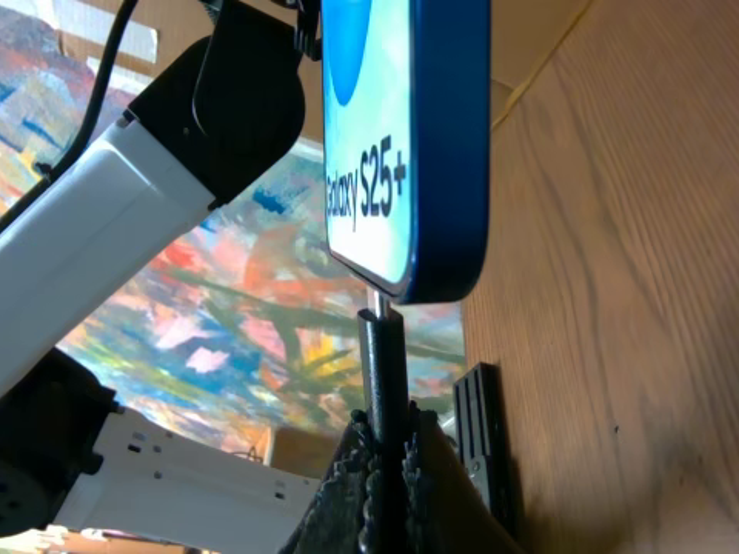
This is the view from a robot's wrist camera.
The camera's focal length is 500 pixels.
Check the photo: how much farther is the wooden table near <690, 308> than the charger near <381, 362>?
10.4 inches
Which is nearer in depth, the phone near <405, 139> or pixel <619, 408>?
the phone near <405, 139>
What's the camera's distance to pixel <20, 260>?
9.1 inches
